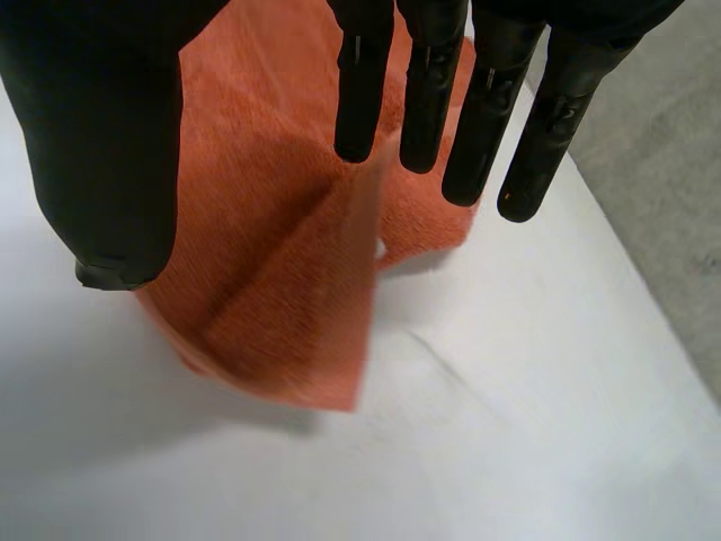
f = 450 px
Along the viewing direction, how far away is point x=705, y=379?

Roughly 54.9cm from the viewpoint.

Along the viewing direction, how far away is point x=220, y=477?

Roughly 13.2cm from the viewpoint.

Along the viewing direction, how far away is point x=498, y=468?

Roughly 21.5cm from the viewpoint.

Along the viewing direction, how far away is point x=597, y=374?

Roughly 33.9cm from the viewpoint.

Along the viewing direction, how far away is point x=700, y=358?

Roughly 55.3cm from the viewpoint.

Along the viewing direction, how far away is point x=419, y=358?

Roughly 21.6cm from the viewpoint.

